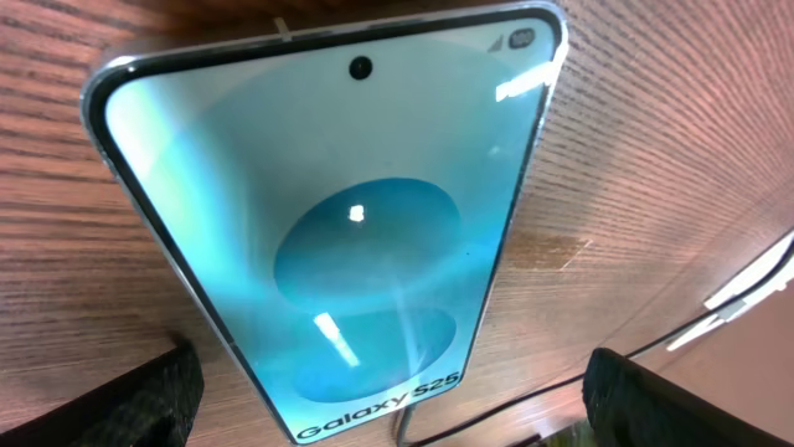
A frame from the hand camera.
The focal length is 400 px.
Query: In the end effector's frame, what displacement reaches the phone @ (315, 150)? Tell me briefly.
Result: 0.012 m left, 0.055 m up and 0.010 m back, relative to the hand.
